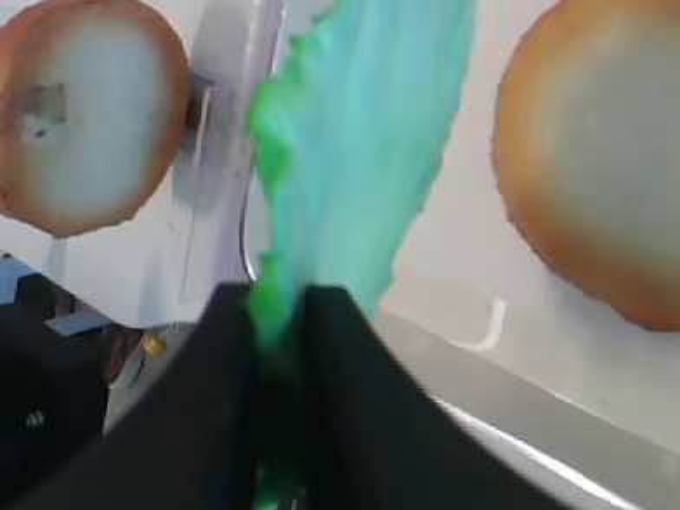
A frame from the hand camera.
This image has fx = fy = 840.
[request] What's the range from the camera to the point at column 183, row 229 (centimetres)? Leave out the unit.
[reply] 36.8
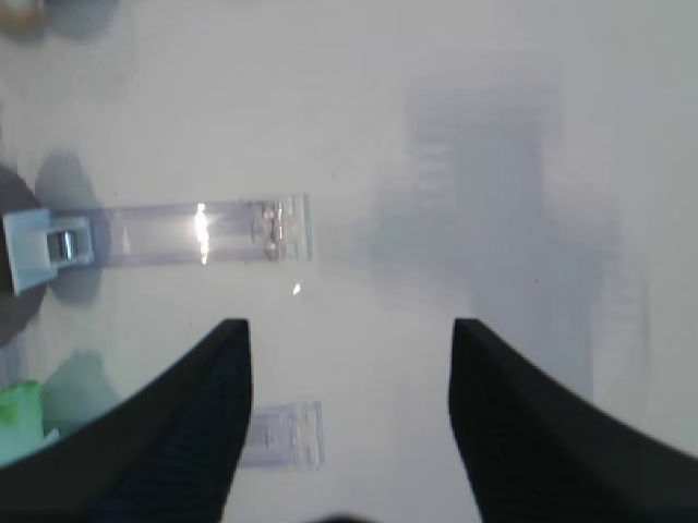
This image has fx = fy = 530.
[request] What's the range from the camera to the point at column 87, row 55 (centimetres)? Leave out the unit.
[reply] 28.4
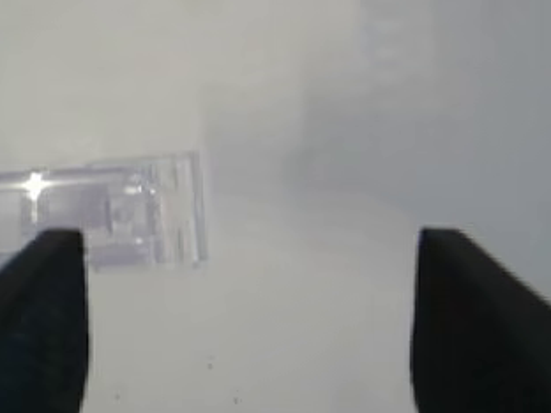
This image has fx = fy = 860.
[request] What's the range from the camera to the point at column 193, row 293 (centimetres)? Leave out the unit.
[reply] 30.2
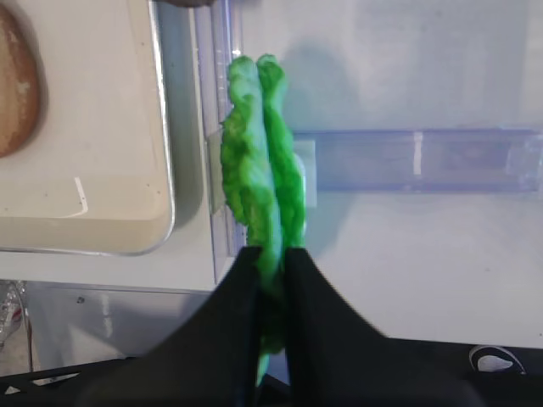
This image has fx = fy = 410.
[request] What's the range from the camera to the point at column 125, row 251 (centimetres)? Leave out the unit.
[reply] 22.6
